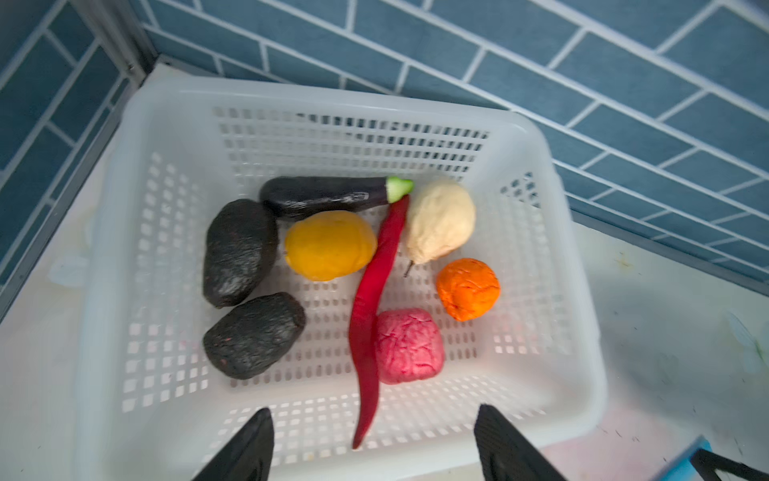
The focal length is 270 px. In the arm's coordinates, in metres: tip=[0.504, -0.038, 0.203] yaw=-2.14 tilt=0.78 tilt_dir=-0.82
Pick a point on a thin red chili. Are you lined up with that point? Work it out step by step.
Thin red chili: pixel (374, 299)
Spot straight below the gripper: (326, 373)
Error right in the picture ≈ 0.040 m
Error up in the picture ≈ 0.064 m
Picture right, in the arm's axes = (cos(yaw), sin(yaw)) = (cos(-2.14), sin(-2.14)) = (-0.539, -0.842)
Picture up, in the arm's axes = (-sin(yaw), cos(yaw)) = (0.842, -0.539)
Move = error right × picture right + error up × picture up = 0.040 × (-0.539, -0.842) + 0.064 × (0.842, -0.539) = (0.032, -0.068) m
New position = tip + move = (0.504, -0.038) + (0.032, -0.068) = (0.536, -0.106) m
Distance to move = √(0.032² + (-0.068)²) = 0.075 m
Lined up (within 0.02 m)? 0.075 ≥ 0.02, so no
